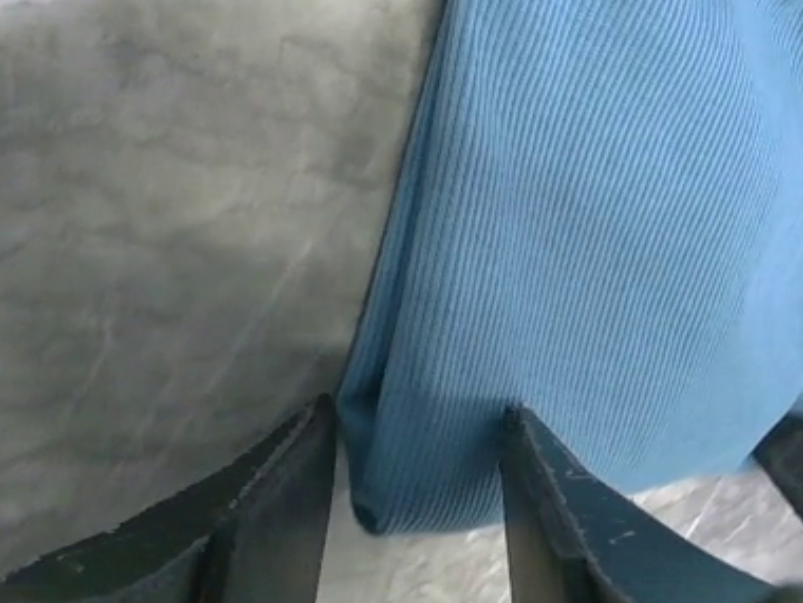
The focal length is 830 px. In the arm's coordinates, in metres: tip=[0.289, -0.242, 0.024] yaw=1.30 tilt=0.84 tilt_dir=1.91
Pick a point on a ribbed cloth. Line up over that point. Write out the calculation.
Ribbed cloth: pixel (715, 26)
Spot straight below the gripper: (414, 421)
Gap right in the image ≈ 0.068 m
Gap up in the image ≈ 0.065 m
Image right, in the arm's axes = (cos(yaw), sin(yaw)) = (cos(1.30), sin(1.30)) = (0.267, 0.964)
Image up, in the arm's axes = (-sin(yaw), cos(yaw)) = (-0.964, 0.267)
Move = gap right × image right + gap up × image up = 0.068 × (0.267, 0.964) + 0.065 × (-0.964, 0.267) = (-0.045, 0.083) m
New position = tip + move = (0.289, -0.242) + (-0.045, 0.083) = (0.244, -0.159) m
Distance to move = √((-0.045)² + 0.083²) = 0.094 m
Lined up before moving (within 0.02 m)? 0.094 ≥ 0.02, so no
